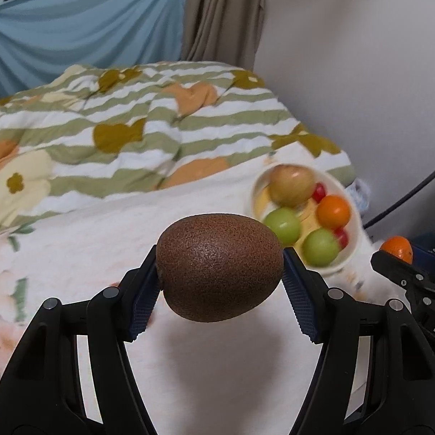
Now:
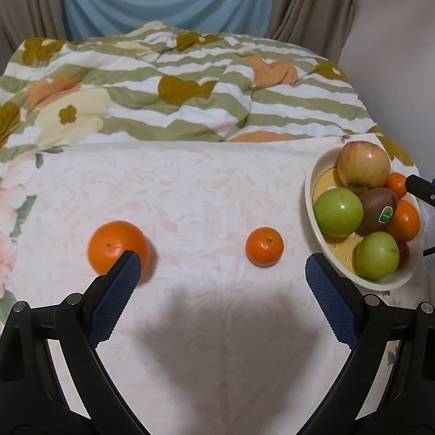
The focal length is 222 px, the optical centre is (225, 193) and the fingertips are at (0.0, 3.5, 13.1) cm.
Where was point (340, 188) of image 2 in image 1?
[276, 207]
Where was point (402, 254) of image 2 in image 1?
[342, 238]
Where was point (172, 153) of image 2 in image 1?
[133, 211]
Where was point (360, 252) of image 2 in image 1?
[306, 249]
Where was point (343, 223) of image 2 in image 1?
[286, 237]
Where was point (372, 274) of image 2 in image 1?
[321, 262]
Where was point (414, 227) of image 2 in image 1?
[347, 214]
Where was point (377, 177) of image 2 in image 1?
[303, 193]
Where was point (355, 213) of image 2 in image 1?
[292, 228]
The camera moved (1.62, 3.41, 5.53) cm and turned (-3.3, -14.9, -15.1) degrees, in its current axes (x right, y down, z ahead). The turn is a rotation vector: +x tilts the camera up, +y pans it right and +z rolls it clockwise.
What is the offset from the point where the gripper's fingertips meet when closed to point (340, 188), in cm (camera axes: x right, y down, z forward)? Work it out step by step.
In image 1: (276, 207)
Lens distortion: noticeable, but triangulation still works here
Corrected for the turn = (276, 207) rotated by (3.3, 14.9, 15.1) degrees = (337, 217)
Parallax in y = 217 - 188 = 29 px
Pixels from centre = 217 - 193 = 24 px
Depth = (focal length * move down - pixels from centre * move ahead) / parallax = (222 * 3.41 - 24 * 5.53) / 29 = (757.02 - 132.72) / 29 = 624.3 / 29 = 21.5 cm
Right of the camera ≈ 12.4 cm
Down from the camera ≈ -0.5 cm
From the fingertips = (right, down, depth) - fingertips = (12.4, -0.5, 21.5) - (0.0, 3.5, 13.1) = (12.4, -4.0, 8.4) cm
Is that point where the fingertips would close? no
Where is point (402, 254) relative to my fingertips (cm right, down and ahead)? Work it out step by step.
In image 1: (342, 238)
Lens distortion: too large to triangulate
Estimated depth ≈ 19.5 cm
Right of the camera ≈ 21.4 cm
Down from the camera ≈ 7.3 cm
From the fingertips = (right, down, depth) - fingertips = (21.4, 7.3, 19.5) - (0.0, 3.5, 13.1) = (21.4, 3.8, 6.4) cm
Is that point where the fingertips would close? no
